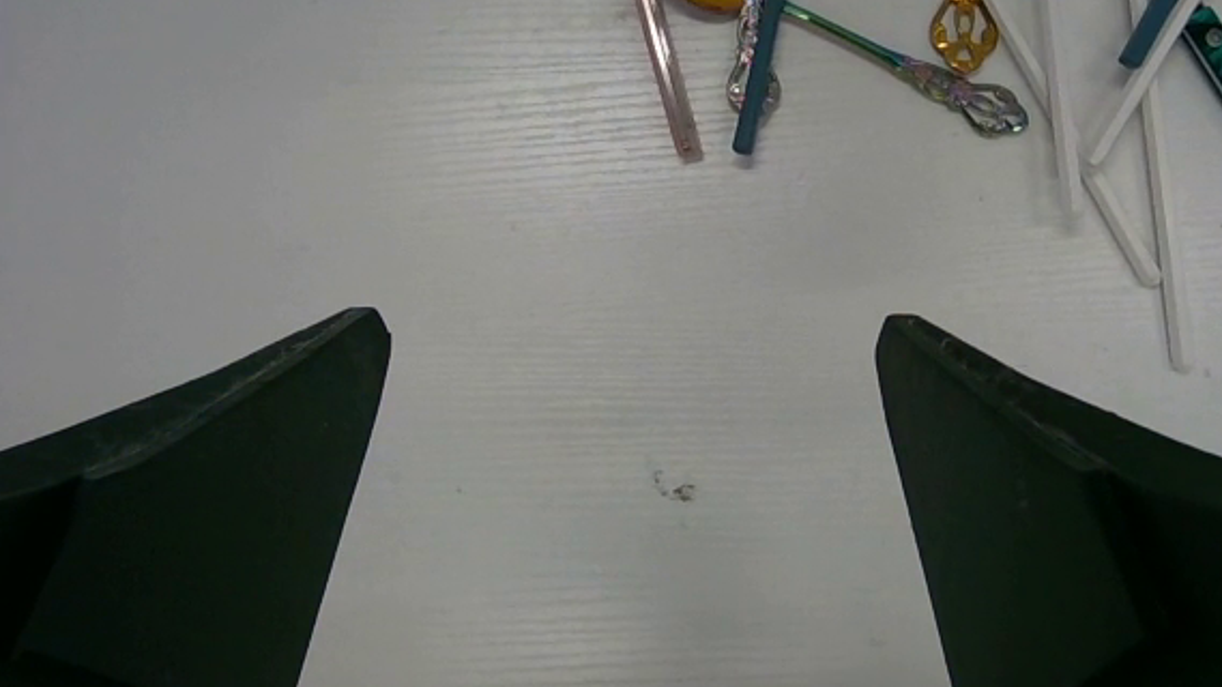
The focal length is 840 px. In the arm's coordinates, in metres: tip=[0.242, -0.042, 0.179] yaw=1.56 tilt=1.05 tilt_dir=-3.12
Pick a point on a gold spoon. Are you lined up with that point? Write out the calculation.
Gold spoon: pixel (963, 33)
Going straight down, the gripper lands at: (669, 354)
Gap right in the image ≈ 0.113 m
Gap up in the image ≈ 0.122 m
Image right, in the arm's axes = (cos(yaw), sin(yaw)) = (cos(1.56), sin(1.56)) = (0.011, 1.000)
Image up, in the arm's axes = (-sin(yaw), cos(yaw)) = (-1.000, 0.011)
Move = gap right · image right + gap up · image up = 0.113 · (0.011, 1.000) + 0.122 · (-1.000, 0.011) = (-0.121, 0.114) m
New position = tip + move = (0.242, -0.042) + (-0.121, 0.114) = (0.121, 0.072) m
Length of the move = √((-0.121)² + 0.114²) = 0.166 m
Lined up (within 0.02 m)? 0.166 ≥ 0.02, so no
